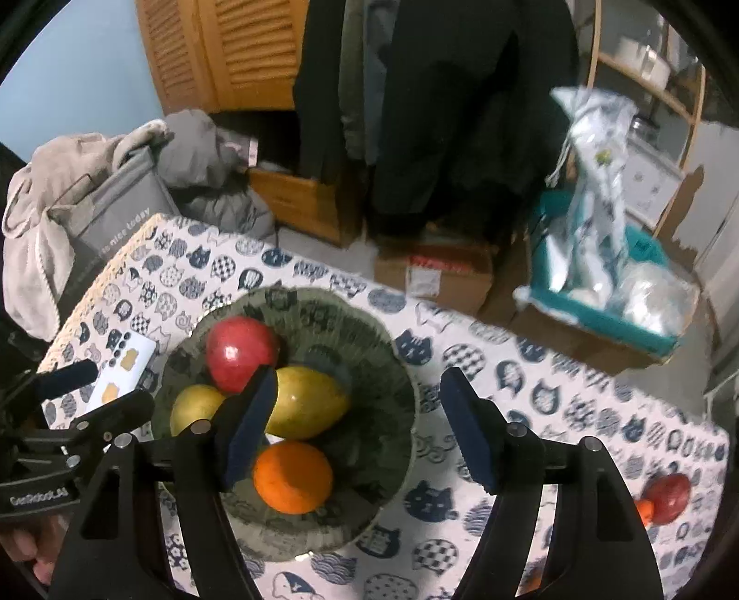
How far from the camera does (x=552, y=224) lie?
448mm

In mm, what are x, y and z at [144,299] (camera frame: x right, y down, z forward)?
(-323, 0, 320)

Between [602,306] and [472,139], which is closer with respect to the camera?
[602,306]

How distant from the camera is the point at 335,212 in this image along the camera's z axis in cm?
72.4

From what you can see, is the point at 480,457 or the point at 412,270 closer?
the point at 480,457

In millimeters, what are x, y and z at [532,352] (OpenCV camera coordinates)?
(164, 53, 252)

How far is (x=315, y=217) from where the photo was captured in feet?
2.554

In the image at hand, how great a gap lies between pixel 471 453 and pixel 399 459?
16.7cm

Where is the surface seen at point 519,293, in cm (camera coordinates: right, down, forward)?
(22.6, -0.9, 38.8)

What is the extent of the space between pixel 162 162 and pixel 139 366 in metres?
0.530

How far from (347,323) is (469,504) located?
0.682 feet

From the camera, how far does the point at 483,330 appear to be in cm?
26.8

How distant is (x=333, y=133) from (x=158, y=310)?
0.407 metres

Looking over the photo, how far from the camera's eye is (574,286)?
396 millimetres

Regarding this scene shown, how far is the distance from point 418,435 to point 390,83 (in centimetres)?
42.0

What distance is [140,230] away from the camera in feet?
1.246

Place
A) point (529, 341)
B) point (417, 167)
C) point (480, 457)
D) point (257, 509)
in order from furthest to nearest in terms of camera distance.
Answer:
point (417, 167), point (529, 341), point (257, 509), point (480, 457)

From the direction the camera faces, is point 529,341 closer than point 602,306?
Yes

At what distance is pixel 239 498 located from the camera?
0.200 metres

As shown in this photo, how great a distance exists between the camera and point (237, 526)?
0.179 meters

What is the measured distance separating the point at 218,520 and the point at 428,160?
458mm

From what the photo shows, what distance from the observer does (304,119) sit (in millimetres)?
449

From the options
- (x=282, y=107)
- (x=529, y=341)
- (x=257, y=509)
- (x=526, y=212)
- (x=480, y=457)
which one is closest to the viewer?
(x=480, y=457)
